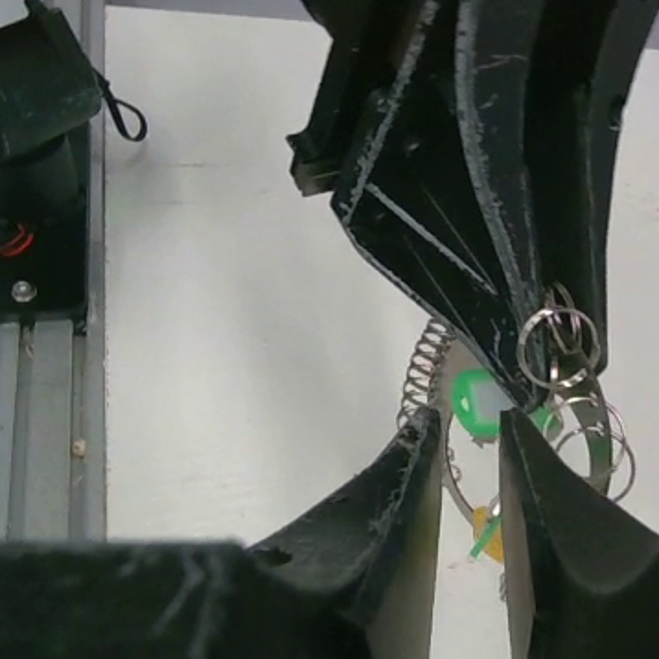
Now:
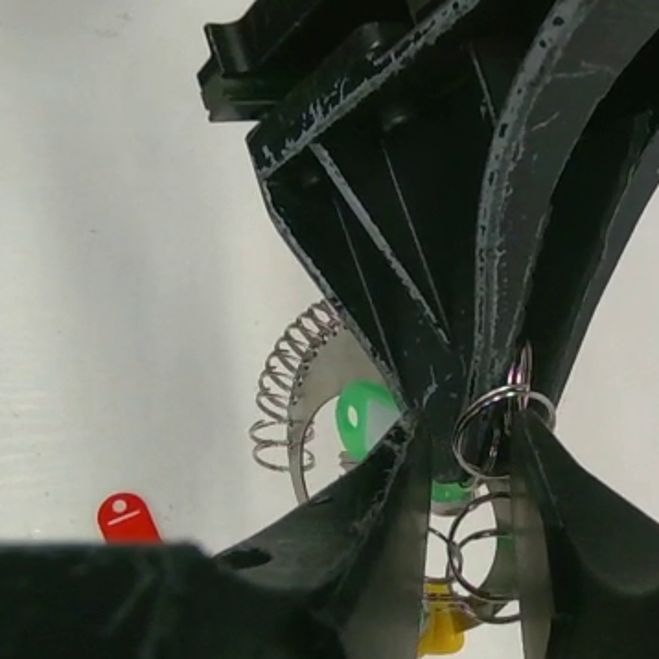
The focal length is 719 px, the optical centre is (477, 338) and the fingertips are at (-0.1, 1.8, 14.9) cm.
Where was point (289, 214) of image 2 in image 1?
[370, 245]
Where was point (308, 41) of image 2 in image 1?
[346, 120]
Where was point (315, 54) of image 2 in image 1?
[352, 125]
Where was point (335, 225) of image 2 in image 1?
[404, 246]
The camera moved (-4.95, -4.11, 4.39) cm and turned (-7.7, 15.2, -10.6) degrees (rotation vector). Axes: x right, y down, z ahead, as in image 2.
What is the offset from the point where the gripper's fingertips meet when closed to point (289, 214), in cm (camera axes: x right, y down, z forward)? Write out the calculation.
Match in image 1: (370, 245)
Lens distortion: small
Corrected for the turn = (370, 245) rotated by (7.7, -15.2, 10.6) degrees = (188, 94)
Parallax in y = 94 − 214 = -120 px
Pixels from centre = 94 − 338 = -244 px
Depth = (focal length × move down − pixels from centre × move ahead) ÷ parallax = (719 × (-4.11) − (-244) × 4.39) ÷ (-120) = (-2955.09 − (-1071.16)) ÷ (-120) = -1883.93 ÷ (-120) = 15.7 cm
Right of the camera = (x − centre x) × depth ÷ focal length = (289 − 477) × 15.7 ÷ 719 = -4.1 cm
Down from the camera = (y − centre y) × depth ÷ focal length = (214 − 338) × 15.7 ÷ 719 = -2.7 cm
From the fingertips = (right, down, depth) − fingertips = (-4.1, -2.7, 15.7) − (-0.1, 1.8, 14.9) = (-4.0, -4.5, 0.8) cm
Would the fingertips close on that exact spot? no
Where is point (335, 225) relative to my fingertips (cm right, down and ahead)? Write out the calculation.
Match in image 1: (404, 246)
Lens distortion: small
Corrected for the turn = (404, 246) rotated by (7.7, -15.2, 10.6) degrees = (227, 104)
Parallax in y = 104 − 225 = -121 px
Pixels from centre = 104 − 338 = -234 px
Depth = (focal length × move down − pixels from centre × move ahead) ÷ parallax = (719 × (-4.11) − (-234) × 4.39) ÷ (-121) = (-2955.09 − (-1027.26)) ÷ (-121) = -1927.83 ÷ (-121) = 15.9 cm
Right of the camera = (x − centre x) × depth ÷ focal length = (335 − 477) × 15.9 ÷ 719 = -3.1 cm
Down from the camera = (y − centre y) × depth ÷ focal length = (225 − 338) × 15.9 ÷ 719 = -2.5 cm
From the fingertips = (right, down, depth) − fingertips = (-3.1, -2.5, 15.9) − (-0.1, 1.8, 14.9) = (-3.0, -4.3, 1.0) cm
Would the fingertips close on that exact spot? no
